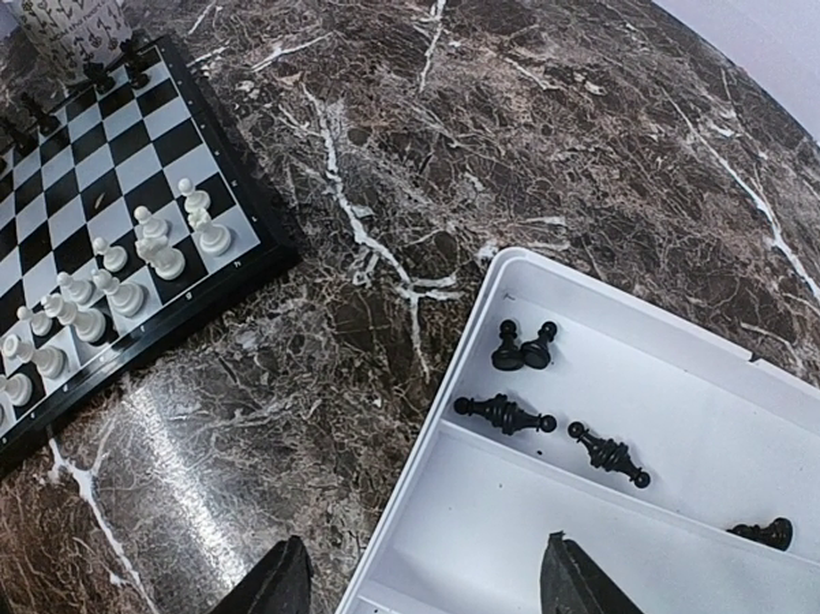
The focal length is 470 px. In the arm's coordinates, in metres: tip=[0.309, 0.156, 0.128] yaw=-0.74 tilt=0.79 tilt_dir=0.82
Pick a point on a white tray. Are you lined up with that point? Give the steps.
White tray: at (655, 396)
Going straight down, the gripper lands at: (423, 527)
Gap right in the picture ≈ 0.119 m
Gap up in the picture ≈ 0.058 m
Picture right, in the arm's axes = (cos(yaw), sin(yaw)) = (cos(-0.74), sin(-0.74)) = (0.738, -0.674)
Picture up, in the arm's axes = (-sin(yaw), cos(yaw)) = (0.674, 0.738)
Move = gap right × picture right + gap up × picture up = 0.119 × (0.738, -0.674) + 0.058 × (0.674, 0.738) = (0.127, -0.037) m
New position = tip + move = (0.309, 0.156) + (0.127, -0.037) = (0.436, 0.119) m
Distance to move = √(0.127² + (-0.037)²) = 0.132 m
Lined up (within 0.02 m)? 0.132 ≥ 0.02, so no
